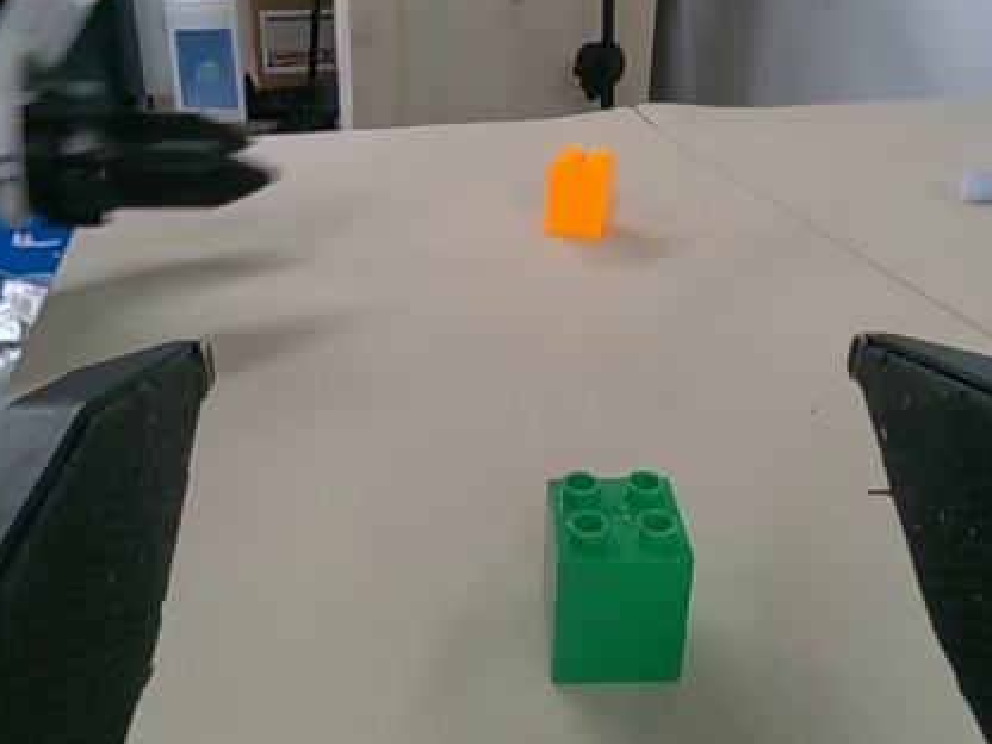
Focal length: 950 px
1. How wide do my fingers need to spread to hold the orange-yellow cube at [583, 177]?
3.4 centimetres, roughly.
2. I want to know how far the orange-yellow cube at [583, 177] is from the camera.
I'd estimate 48.4 centimetres.
